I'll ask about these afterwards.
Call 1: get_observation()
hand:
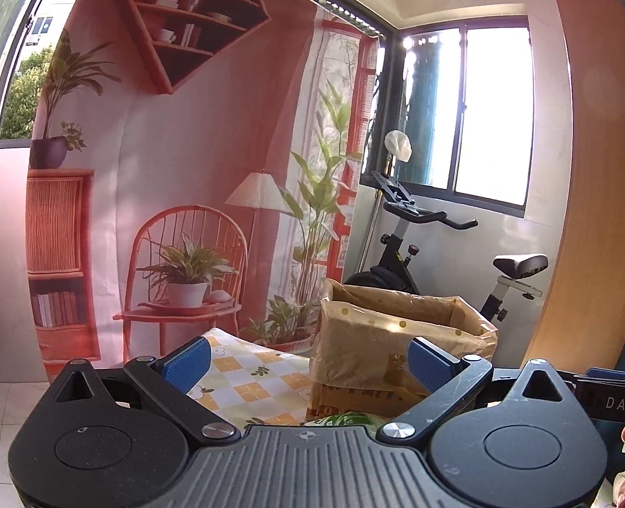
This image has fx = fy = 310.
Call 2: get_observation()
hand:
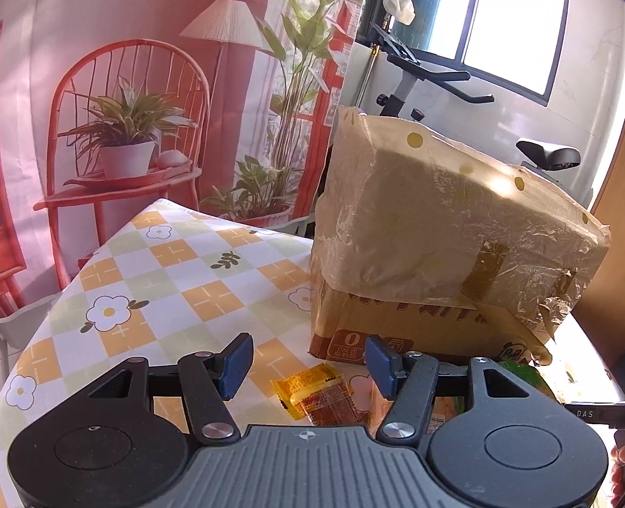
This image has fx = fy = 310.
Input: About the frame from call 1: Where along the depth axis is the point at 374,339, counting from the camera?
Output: approx. 17.5 in
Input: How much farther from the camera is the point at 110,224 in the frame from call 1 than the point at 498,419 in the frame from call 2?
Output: 26.6 in
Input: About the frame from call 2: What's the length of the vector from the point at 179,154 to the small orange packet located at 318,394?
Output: approx. 27.2 in
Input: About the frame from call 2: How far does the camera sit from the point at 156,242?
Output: approx. 16.1 in
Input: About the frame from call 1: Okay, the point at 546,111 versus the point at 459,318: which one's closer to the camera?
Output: the point at 459,318
